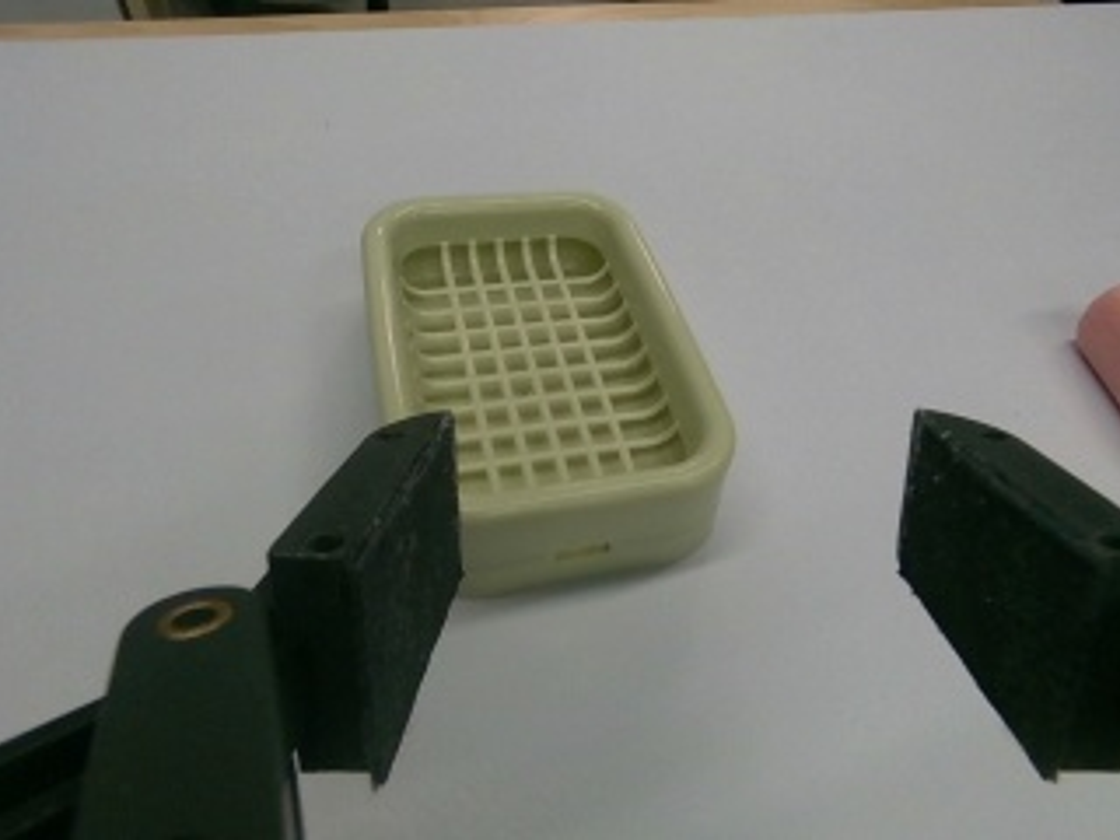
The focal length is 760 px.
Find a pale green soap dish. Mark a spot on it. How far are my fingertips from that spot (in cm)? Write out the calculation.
Where the fingertips would meet: at (667, 470), depth ≈ 11.4 cm
Pale green soap dish: at (533, 341), depth ≈ 23.3 cm
Ahead = object depth - fingertip depth = 23.3 - 11.4 = 11.9 cm
Right of the fingertips ≈ -3.1 cm
Down from the fingertips ≈ -3.2 cm
Total distance = sqrt(ahead^2 + right^2 + down^2) = sqrt(11.9^2 + (-3.1)^2 + (-3.2)^2) = 12.7 cm
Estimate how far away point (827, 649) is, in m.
0.189
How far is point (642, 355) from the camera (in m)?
0.223
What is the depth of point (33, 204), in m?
0.264
